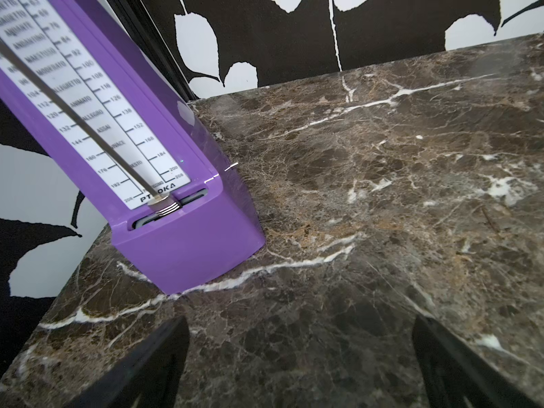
### Lateral offset, tool tip to the purple metronome?
left 111 mm

### How much distance separates the camera from the purple metronome?
about 107 mm

### In the gripper's camera frame: up or down to point at the purple metronome?
up

